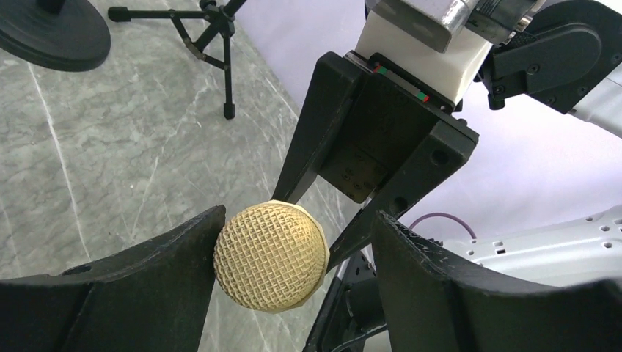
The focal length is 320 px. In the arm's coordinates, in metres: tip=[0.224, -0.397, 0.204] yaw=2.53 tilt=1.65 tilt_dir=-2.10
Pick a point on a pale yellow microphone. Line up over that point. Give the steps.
Pale yellow microphone: pixel (271, 253)
Spot straight below the gripper: (120, 319)
Offset right in the picture ~ -0.016 m (measured parallel to the ground, though from here the point appears right of the landing spot)
Offset up in the picture ~ -0.030 m (measured parallel to the ground, though from here the point appears above the landing spot)
Picture right, in the arm's axes = (cos(yaw), sin(yaw)) = (cos(2.53), sin(2.53)) = (-0.819, 0.574)
Picture up, in the arm's axes = (-sin(yaw), cos(yaw)) = (-0.574, -0.819)
Move = offset right * picture right + offset up * picture up = -0.016 * (-0.819, 0.574) + (-0.030) * (-0.574, -0.819) = (0.030, 0.015) m
Goal = tip + move = (0.224, -0.397) + (0.030, 0.015) = (0.254, -0.382) m
Length of the move = sqrt(0.030**2 + 0.015**2) = 0.034 m
Lined up to begin with (within 0.02 m)? 0.034 >= 0.02, so no
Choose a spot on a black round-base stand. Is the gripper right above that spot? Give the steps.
Black round-base stand: pixel (55, 33)
Spot straight below the gripper: (120, 319)
Offset right in the picture ~ -0.163 m
Offset up in the picture ~ 0.200 m
Picture right, in the arm's axes = (cos(yaw), sin(yaw)) = (cos(2.53), sin(2.53)) = (-0.819, 0.574)
Picture up, in the arm's axes = (-sin(yaw), cos(yaw)) = (-0.574, -0.819)
Move = offset right * picture right + offset up * picture up = -0.163 * (-0.819, 0.574) + 0.200 * (-0.574, -0.819) = (0.019, -0.257) m
Goal = tip + move = (0.224, -0.397) + (0.019, -0.257) = (0.243, -0.654) m
Length of the move = sqrt(0.019**2 + (-0.257)**2) = 0.258 m
Lined up (within 0.02 m)? 0.258 >= 0.02, so no
